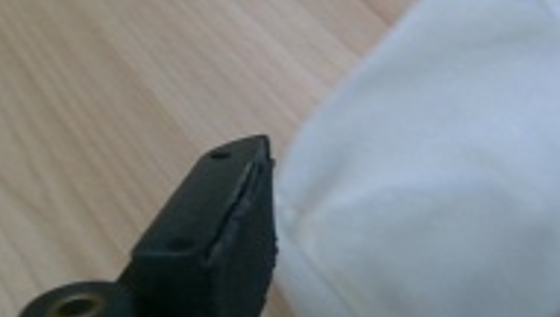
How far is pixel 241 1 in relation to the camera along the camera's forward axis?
0.20 m

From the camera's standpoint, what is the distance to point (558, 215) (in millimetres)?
150

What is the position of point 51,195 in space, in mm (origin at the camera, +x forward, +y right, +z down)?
(168, -55, 9)

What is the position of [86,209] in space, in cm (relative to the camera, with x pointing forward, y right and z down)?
(16.6, -4.6, 1.2)

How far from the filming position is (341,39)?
190mm

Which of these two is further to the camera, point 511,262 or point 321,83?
point 321,83

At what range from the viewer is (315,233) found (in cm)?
14.9

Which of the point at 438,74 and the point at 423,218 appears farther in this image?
the point at 438,74

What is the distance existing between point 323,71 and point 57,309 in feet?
0.41

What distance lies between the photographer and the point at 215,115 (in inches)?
7.01

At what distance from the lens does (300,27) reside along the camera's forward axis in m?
0.19

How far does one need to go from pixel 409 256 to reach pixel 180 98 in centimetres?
7.9

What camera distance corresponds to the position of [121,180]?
169mm

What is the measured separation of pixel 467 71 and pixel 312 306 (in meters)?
0.08

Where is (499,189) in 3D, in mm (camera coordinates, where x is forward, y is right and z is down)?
(152, 55, 8)

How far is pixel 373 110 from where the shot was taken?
16.9cm

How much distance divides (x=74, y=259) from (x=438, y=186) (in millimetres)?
88

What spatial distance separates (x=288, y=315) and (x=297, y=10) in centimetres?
9.4

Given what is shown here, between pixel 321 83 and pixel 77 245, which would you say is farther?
pixel 321 83

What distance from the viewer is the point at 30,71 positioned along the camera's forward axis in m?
0.19

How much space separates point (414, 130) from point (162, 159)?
0.07m
